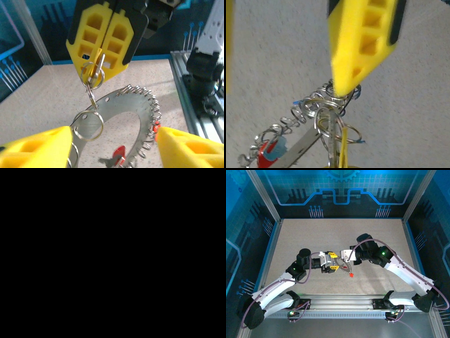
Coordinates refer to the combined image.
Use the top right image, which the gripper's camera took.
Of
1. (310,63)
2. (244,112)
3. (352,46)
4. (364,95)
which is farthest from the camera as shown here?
(364,95)

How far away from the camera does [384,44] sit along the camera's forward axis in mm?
106

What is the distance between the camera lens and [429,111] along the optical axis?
524 millimetres

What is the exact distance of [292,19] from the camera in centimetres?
41.1

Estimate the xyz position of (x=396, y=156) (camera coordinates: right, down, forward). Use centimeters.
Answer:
(12.5, 15.5, 43.0)

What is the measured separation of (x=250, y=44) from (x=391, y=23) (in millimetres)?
309

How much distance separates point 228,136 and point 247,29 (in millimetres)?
180

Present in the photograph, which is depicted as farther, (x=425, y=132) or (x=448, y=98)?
(x=448, y=98)

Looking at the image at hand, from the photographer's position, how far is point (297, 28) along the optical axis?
410mm

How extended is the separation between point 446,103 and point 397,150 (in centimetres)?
23.7

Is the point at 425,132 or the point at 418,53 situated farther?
the point at 418,53

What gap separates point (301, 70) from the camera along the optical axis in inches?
15.23

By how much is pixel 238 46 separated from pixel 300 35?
0.12 meters

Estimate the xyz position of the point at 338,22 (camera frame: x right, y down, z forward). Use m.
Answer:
(0.000, -0.032, 0.111)

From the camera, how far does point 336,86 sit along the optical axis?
108 millimetres

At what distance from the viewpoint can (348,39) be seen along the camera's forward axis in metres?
0.10

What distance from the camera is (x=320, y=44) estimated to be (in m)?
0.42
